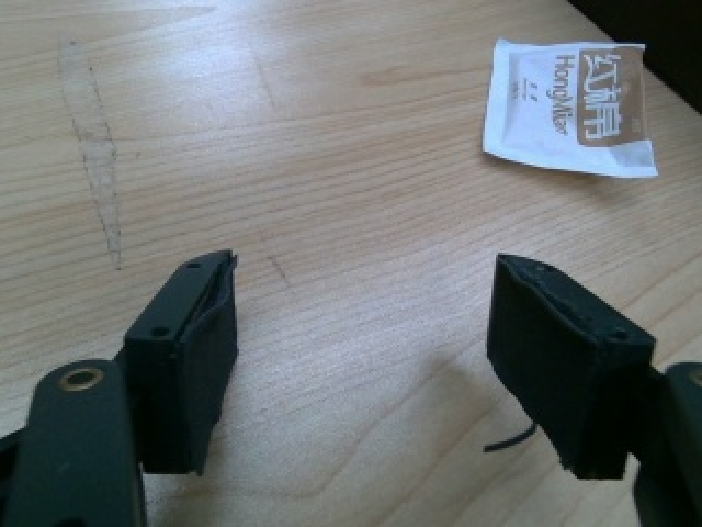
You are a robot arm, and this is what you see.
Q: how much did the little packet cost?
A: can't tell from the photo
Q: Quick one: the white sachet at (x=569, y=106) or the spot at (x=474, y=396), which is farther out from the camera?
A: white sachet at (x=569, y=106)
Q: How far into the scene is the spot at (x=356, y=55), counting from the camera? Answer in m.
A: 0.170
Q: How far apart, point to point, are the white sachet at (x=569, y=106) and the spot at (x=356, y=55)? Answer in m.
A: 0.074
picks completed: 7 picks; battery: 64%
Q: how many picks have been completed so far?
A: 7 picks
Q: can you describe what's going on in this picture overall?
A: two black gripper jaws are held open over a light wood-grain surface, with nothing between them. a small white and brown packet lies toward the top right, near a dark object at the corner. there are also a few scuffs on the surface toward the left.
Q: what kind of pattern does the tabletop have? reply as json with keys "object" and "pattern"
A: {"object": "tabletop", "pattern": "wood grain"}
